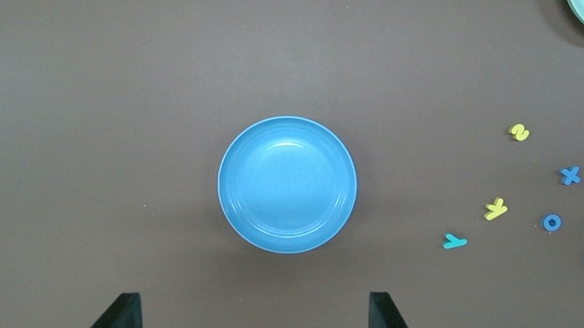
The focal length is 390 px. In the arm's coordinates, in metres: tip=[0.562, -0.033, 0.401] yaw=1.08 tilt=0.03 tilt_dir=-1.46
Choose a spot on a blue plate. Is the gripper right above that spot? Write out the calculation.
Blue plate: pixel (288, 185)
Spot straight below the gripper: (281, 168)
Gap right in the image ~ 0.009 m
Gap up in the image ~ -0.025 m
Image right, in the arm's axes = (cos(yaw), sin(yaw)) = (cos(1.08), sin(1.08)) = (0.471, 0.882)
Image up, in the arm's axes = (-sin(yaw), cos(yaw)) = (-0.882, 0.471)
Move = gap right * image right + gap up * image up = 0.009 * (0.471, 0.882) + (-0.025) * (-0.882, 0.471) = (0.026, -0.004) m
New position = tip + move = (0.562, -0.033) + (0.026, -0.004) = (0.588, -0.037) m
Length of the move = sqrt(0.026**2 + (-0.004)**2) = 0.026 m
Lined up (within 0.02 m)? 0.026 >= 0.02, so no
